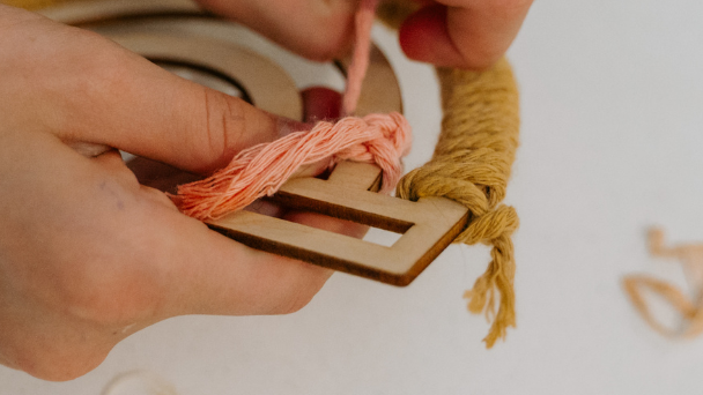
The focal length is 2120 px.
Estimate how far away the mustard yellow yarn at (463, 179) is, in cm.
46.2
